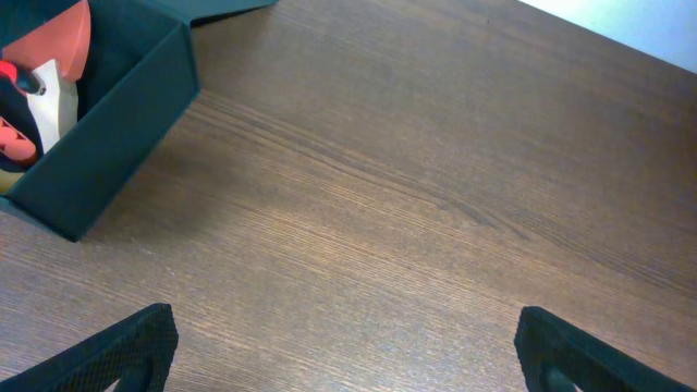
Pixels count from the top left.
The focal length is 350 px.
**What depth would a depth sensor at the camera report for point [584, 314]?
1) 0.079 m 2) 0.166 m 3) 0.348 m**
3) 0.348 m

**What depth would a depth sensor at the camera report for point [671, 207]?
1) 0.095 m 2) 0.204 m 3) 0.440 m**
3) 0.440 m

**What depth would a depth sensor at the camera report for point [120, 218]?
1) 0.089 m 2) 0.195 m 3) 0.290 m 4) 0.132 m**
3) 0.290 m

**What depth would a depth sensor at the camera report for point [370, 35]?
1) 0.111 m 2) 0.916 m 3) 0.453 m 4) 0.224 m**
3) 0.453 m

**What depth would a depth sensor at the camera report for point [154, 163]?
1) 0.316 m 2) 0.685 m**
1) 0.316 m

